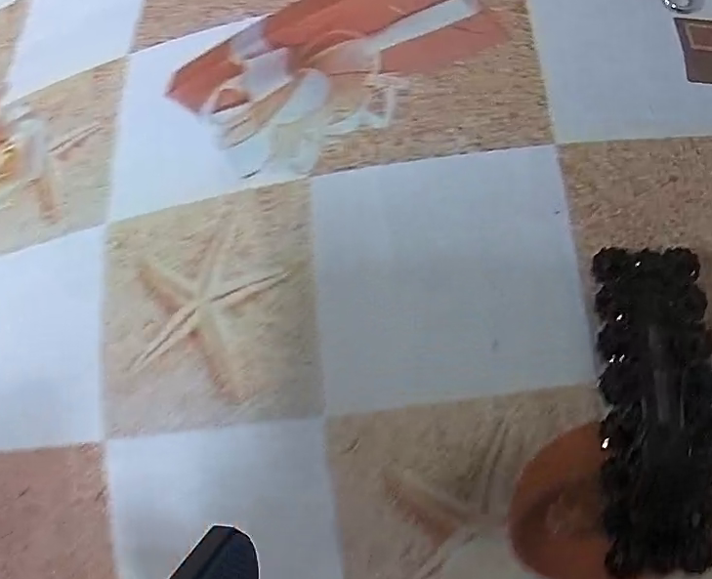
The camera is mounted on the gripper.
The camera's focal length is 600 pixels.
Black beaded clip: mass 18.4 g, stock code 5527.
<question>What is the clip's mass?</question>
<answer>The clip's mass is 18.4 g.</answer>
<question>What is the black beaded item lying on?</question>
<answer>a patterned tablecloth</answer>
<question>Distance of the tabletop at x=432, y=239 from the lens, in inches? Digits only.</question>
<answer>5.9</answer>
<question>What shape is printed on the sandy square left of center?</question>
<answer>a starfish</answer>
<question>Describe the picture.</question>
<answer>A dark, shiny beaded clip lies on a checked, beach-themed cloth printed with starfish, with a black gripper tip at the bottom edge.</answer>
